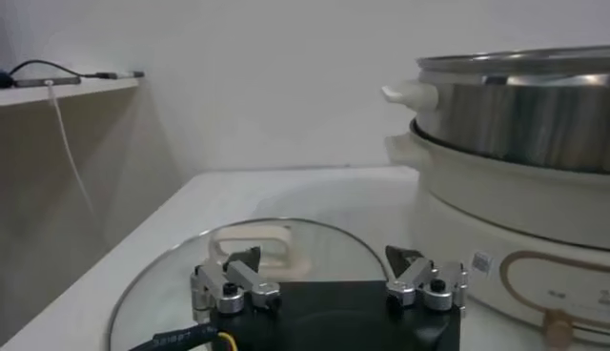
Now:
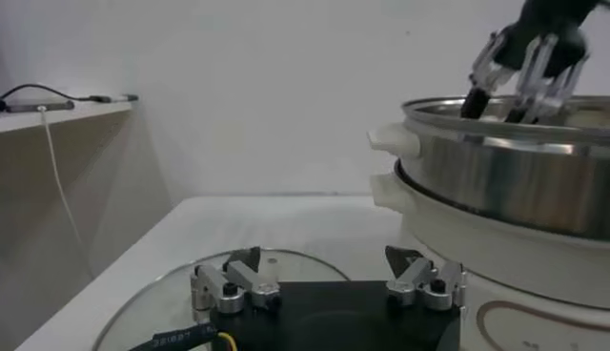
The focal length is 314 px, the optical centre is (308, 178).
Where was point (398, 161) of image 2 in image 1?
[414, 121]
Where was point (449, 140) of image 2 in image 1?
[469, 85]
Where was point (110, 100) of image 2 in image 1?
[116, 77]
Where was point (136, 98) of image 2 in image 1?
[142, 75]
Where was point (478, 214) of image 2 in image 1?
[501, 160]
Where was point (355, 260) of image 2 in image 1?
[369, 226]
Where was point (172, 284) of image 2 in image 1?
[186, 255]
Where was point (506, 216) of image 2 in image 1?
[531, 160]
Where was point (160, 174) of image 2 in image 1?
[170, 151]
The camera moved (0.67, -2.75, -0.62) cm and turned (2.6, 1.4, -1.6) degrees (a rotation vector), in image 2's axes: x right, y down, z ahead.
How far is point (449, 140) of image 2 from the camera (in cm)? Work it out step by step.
In image 1: (469, 85)
Lens distortion: small
Corrected for the turn = (469, 85) rotated by (-2.6, -1.4, 1.6) degrees = (460, 106)
Shift in y = 106 − 140 = -34 px
Pixels from centre = 106 − 178 = -72 px
Depth = (focal length × move down − pixels from centre × move ahead) / shift = (314 × (-2.75) − (-72) × (-0.62)) / (-34) = (-863.5 − 44.64) / (-34) = -908.14 / (-34) = 26.7 cm
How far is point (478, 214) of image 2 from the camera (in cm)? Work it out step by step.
In image 1: (501, 160)
Lens distortion: small
Corrected for the turn = (501, 160) rotated by (-2.6, -1.4, 1.6) degrees = (491, 180)
Shift in y = 180 − 214 = -34 px
Pixels from centre = 180 − 178 = 2 px
Depth = (focal length × move down − pixels from centre × move ahead) / shift = (314 × (-2.75) − 2 × (-0.62)) / (-34) = (-863.5 − (-1.24)) / (-34) = -862.26 / (-34) = 25.4 cm
